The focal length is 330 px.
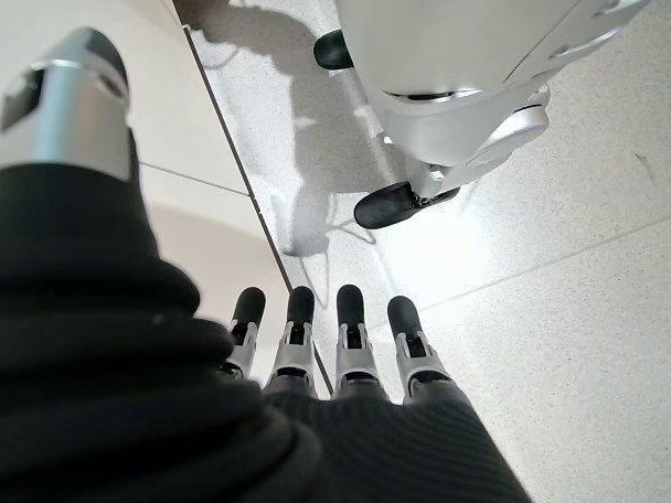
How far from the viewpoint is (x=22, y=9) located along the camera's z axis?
213 mm

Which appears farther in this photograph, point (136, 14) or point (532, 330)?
point (532, 330)

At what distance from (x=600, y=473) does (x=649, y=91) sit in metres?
0.62

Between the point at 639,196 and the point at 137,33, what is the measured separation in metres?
0.75

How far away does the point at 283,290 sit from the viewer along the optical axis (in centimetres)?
49.6

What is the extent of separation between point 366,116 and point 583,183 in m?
0.36

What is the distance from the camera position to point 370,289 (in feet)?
1.92

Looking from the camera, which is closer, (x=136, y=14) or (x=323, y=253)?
(x=136, y=14)

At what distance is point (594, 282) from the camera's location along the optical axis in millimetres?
554

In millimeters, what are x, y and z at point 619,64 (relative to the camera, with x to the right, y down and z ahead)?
(453, -299, 547)

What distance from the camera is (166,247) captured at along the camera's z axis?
270mm

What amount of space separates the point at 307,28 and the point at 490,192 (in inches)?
16.85

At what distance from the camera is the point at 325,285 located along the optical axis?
0.59 meters

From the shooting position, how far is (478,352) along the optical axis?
57.1 centimetres

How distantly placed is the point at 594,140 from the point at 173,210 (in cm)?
63.4

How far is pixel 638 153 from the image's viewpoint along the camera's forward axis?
0.55m

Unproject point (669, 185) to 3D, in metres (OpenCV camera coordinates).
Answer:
(0.522, -0.103, 0.541)

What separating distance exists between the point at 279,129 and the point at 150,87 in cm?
26.7

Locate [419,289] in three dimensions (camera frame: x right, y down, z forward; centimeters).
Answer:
(14.4, 6.5, 57.6)

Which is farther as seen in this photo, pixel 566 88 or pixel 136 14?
pixel 566 88

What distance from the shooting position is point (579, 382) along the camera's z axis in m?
0.56
